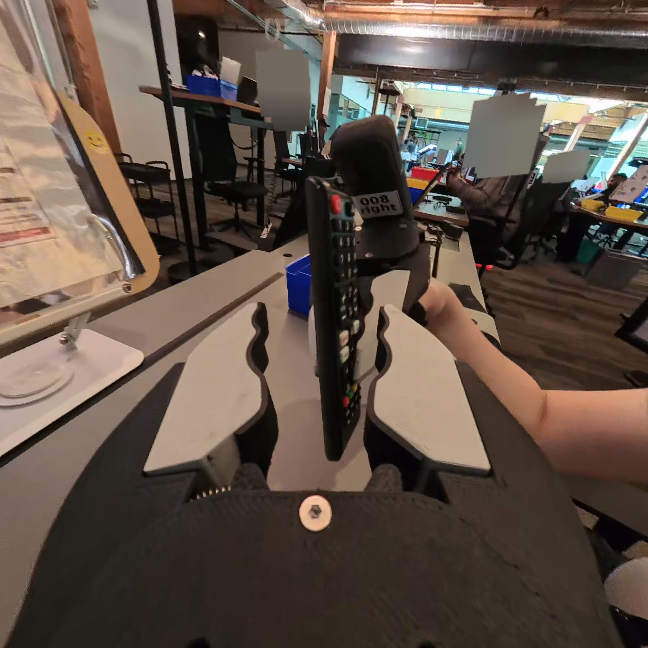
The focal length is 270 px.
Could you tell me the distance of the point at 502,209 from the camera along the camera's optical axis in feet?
5.703

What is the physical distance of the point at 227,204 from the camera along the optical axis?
13.988 ft

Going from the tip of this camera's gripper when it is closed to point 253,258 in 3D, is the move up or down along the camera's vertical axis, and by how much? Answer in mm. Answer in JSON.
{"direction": "up", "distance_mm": 197}

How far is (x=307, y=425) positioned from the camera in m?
0.382

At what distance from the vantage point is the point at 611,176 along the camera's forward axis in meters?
4.487

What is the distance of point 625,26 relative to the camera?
3671 millimetres

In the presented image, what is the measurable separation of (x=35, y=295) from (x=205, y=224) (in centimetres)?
255.9

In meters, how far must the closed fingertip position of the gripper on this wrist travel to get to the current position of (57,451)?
0.375

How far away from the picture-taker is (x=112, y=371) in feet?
1.334

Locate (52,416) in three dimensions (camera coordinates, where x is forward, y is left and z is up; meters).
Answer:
(0.335, 0.334, -0.114)

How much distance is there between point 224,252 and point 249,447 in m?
1.538

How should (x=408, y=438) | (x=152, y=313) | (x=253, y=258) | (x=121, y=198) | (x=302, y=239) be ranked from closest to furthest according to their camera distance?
(x=408, y=438) < (x=121, y=198) < (x=152, y=313) < (x=253, y=258) < (x=302, y=239)

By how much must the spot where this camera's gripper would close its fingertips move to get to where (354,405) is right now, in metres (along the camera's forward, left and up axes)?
(0.042, -0.022, -0.064)

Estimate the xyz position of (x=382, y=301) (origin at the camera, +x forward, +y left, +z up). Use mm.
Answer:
(194, -42, 16)

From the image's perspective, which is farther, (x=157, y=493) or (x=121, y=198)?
(x=121, y=198)

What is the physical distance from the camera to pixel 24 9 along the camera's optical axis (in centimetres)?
277.8

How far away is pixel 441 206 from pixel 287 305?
1962 millimetres

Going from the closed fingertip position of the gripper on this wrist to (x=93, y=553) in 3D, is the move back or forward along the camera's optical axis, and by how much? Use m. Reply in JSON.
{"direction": "back", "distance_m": 0.097}

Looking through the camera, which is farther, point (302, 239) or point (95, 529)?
point (302, 239)

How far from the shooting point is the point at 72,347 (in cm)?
42.7

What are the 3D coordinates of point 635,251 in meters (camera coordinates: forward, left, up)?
(3.975, -4.557, 1.059)

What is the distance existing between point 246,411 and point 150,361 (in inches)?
17.83

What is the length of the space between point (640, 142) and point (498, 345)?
7.122m

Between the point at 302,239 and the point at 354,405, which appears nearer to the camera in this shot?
the point at 354,405

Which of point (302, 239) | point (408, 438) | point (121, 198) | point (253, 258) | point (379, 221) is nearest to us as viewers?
point (408, 438)

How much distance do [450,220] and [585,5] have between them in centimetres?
519.7

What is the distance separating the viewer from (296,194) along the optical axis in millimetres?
1122
